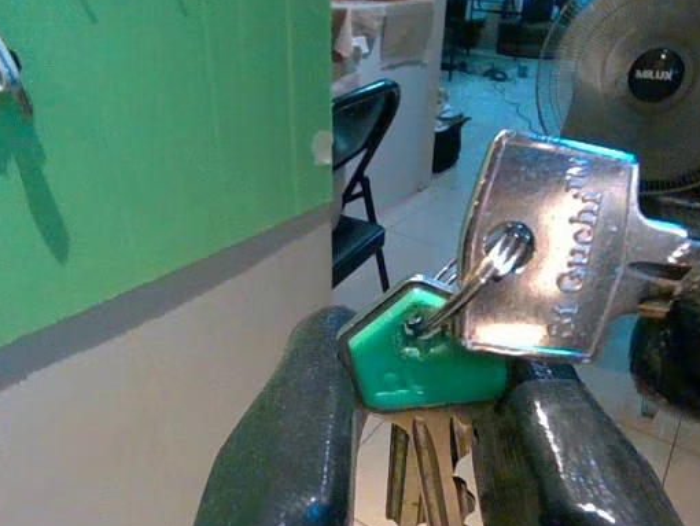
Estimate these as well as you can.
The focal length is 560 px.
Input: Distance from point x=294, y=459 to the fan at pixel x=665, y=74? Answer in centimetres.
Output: ~119.2 centimetres
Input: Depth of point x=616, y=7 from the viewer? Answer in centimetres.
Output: ~106.0 centimetres
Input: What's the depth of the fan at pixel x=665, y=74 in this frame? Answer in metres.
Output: ~1.025 metres
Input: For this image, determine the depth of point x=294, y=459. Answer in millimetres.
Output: ~61 millimetres
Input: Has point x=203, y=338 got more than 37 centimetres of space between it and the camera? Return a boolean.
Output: true
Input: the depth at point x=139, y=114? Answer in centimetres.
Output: ~51.4 centimetres
